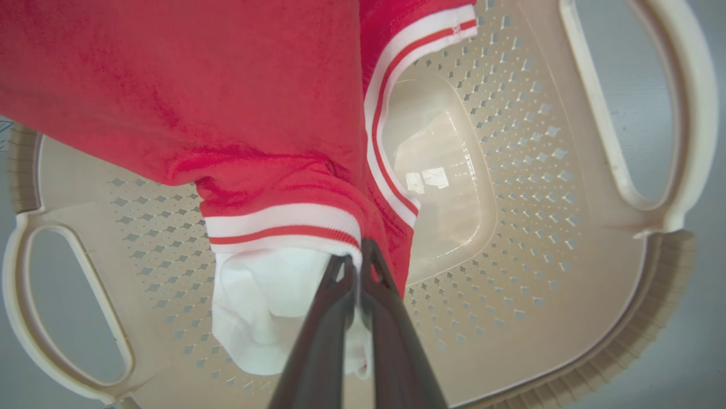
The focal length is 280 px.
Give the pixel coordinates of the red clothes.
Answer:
[227, 102]

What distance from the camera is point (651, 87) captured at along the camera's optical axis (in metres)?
0.233

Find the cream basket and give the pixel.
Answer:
(511, 141)

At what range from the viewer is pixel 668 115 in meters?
0.241

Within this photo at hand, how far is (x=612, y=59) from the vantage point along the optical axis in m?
0.225

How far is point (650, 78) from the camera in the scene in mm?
231

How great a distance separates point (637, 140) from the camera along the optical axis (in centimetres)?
24.4

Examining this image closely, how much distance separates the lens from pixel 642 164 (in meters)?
0.250

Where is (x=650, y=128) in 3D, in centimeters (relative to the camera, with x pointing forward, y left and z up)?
(24.2, -26.3, 8.0)

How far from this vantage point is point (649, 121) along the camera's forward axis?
241mm

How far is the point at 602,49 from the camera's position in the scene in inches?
8.74
